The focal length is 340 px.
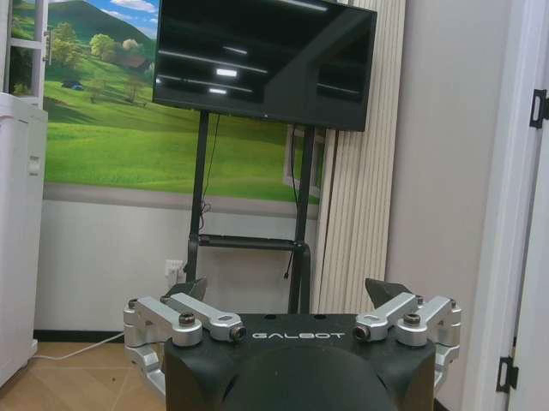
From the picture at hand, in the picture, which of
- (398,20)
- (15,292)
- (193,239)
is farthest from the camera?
(398,20)

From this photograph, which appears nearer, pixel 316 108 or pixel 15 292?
pixel 15 292

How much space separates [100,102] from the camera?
1579 mm

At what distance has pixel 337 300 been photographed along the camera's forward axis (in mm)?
1700

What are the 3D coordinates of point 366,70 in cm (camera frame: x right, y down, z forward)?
(44.9, -63.6, 154.7)

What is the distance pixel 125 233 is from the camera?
1.639 meters

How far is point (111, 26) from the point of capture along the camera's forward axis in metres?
1.566

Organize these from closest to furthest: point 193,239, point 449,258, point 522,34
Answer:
1. point 522,34
2. point 449,258
3. point 193,239

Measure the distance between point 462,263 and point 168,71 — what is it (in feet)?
4.548

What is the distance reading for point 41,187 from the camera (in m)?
1.323

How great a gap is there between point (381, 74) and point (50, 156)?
1.640 meters

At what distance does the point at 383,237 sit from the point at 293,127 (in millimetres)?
732

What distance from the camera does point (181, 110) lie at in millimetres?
1642

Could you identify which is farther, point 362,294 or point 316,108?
point 362,294

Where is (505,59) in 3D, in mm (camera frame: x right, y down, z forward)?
(807, -508, 1137)

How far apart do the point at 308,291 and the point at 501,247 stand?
778 mm

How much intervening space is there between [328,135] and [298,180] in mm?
278

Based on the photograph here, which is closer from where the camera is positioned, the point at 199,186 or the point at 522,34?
the point at 522,34

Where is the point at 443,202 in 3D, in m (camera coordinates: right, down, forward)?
(0.725, -0.022, 1.389)

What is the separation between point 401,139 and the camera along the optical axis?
5.566ft

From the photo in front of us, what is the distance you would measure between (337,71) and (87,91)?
1.163 metres

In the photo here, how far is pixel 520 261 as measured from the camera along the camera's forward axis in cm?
113.3

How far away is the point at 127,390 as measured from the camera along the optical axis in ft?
4.263
